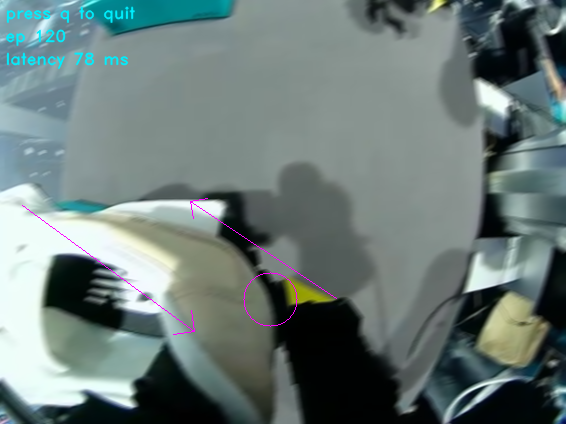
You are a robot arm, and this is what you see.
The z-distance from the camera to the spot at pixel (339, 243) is 41 cm.
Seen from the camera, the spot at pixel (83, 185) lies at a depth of 37 cm.
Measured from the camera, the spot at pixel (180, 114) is 37 cm away.
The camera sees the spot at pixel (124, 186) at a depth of 38 cm.
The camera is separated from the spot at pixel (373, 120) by 39 cm.
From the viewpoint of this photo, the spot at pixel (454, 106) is 39 cm away.
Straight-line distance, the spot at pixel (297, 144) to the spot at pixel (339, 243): 18 cm.
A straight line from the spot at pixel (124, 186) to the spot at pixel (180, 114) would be 18 cm long.
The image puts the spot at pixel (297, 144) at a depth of 39 cm.
